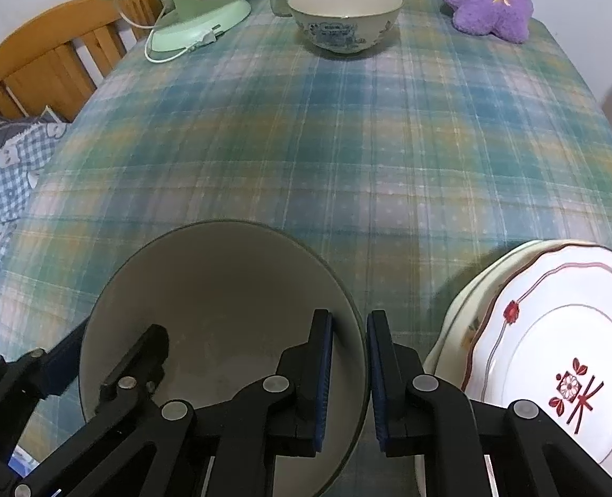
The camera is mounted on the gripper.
Query: How far is the surface at (458, 159) from me, looking through this camera?
Result: I'd say 9.5 inches.
Query: Report the depth value at the surface at (395, 325).
Result: That's 7.6 inches.
Query: The surface at (277, 329) and the surface at (547, 115): which is further from the camera?
Result: I think the surface at (547, 115).
Query: Camera-to-surface at (487, 16) range?
Result: Roughly 11.8 inches from the viewpoint.
Query: The surface at (335, 205) or the surface at (279, 432): which one is farther away from the camera?
Result: The surface at (335, 205) is more distant.
Query: Give an estimate of the distance between the surface at (458, 159) and the surface at (277, 329).
Result: The distance is about 7.8 inches.
Query: From the surface at (335, 205), how far is the surface at (279, 432)?
Result: Roughly 7.3 inches.
